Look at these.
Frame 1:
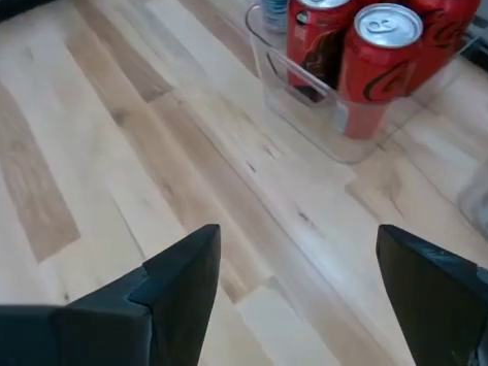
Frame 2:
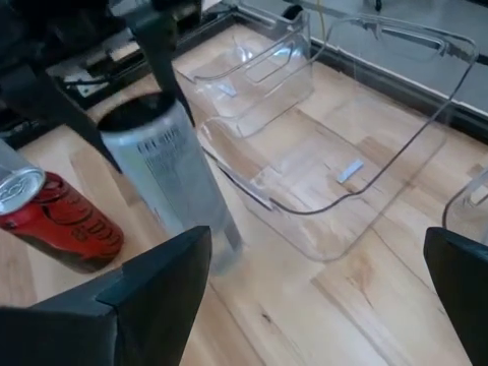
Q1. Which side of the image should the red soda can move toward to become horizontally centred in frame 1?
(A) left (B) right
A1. (A) left

